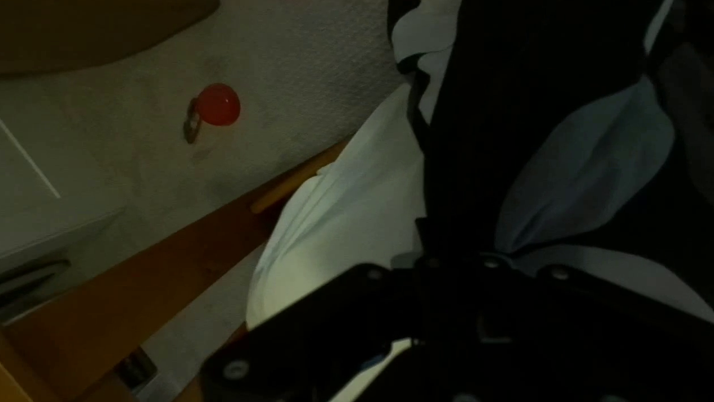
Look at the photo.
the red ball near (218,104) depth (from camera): 1.13 metres
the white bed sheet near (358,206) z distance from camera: 0.40 metres
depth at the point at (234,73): 1.15 metres
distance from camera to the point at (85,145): 1.36 metres
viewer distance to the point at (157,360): 1.60 metres
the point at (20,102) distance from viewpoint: 1.26 metres
